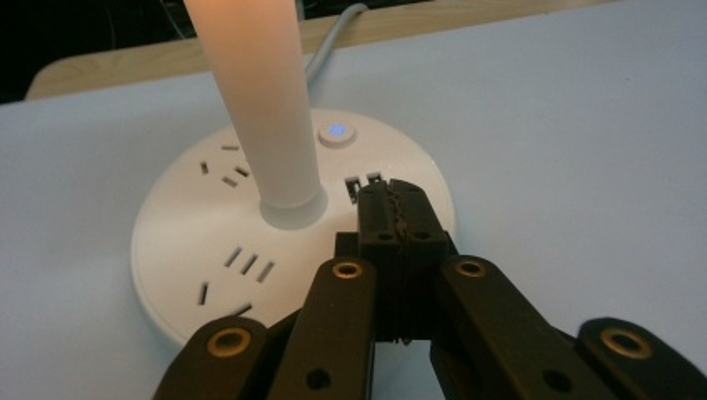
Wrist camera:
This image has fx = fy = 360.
What's the length of the vector from the small button at x=335, y=132 to point x=54, y=327 (centimetres)? Reply in plain English. It may not be in the frame, in which case answer 'skip'.

approx 13.3 cm

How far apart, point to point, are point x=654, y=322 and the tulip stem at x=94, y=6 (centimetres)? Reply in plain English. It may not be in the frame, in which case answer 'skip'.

skip

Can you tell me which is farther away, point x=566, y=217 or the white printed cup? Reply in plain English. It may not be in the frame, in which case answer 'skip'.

skip

In this picture, how far from the camera is the white stem (centimetres)? Reply in plain English. It may not be in the frame, in which case answer 'skip'.

It's 9.0 cm away.

